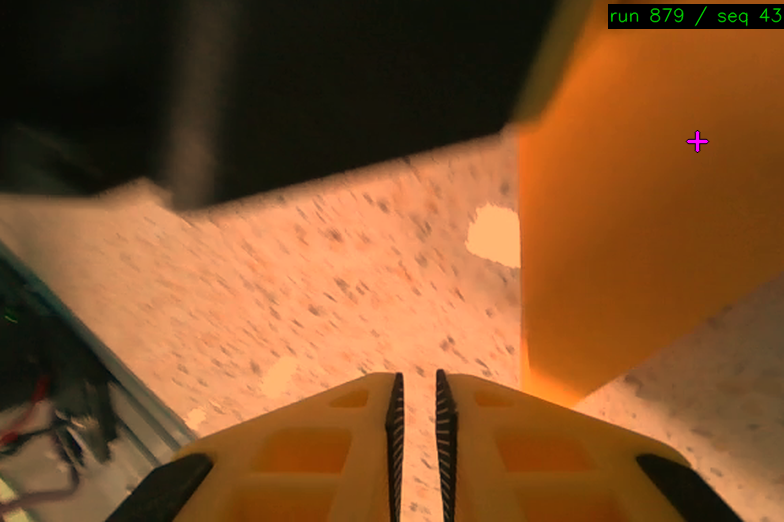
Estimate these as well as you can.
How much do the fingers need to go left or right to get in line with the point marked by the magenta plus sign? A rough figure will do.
4 centimeters to the right, approximately.
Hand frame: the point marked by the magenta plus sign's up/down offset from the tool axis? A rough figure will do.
Should be 4 centimeters up.
